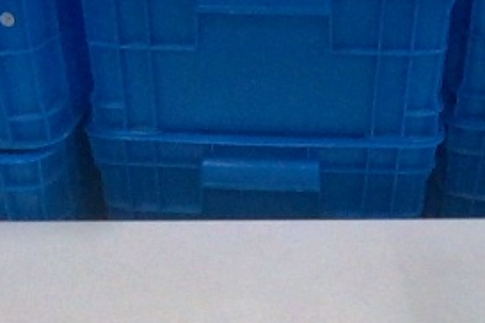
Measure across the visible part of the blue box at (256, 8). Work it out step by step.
Real size ≈ 28.7 cm
Endpoints: (84, 4), (448, 13)
Apparent size = √((448 - 84)² + (13 - 4)²) = 364 px
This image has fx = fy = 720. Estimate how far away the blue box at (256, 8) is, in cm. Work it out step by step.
Distance from the camera = focal length · real size / apparent size = 720 · 28.7 / 364 = 56.8 cm
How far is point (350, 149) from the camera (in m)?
0.622
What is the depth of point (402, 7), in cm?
56.1
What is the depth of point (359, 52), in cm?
57.9
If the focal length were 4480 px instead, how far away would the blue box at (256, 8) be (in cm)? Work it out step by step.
Distance from the camera = focal length · real size / apparent size = 4480 · 28.7 / 364 = 353.2 cm
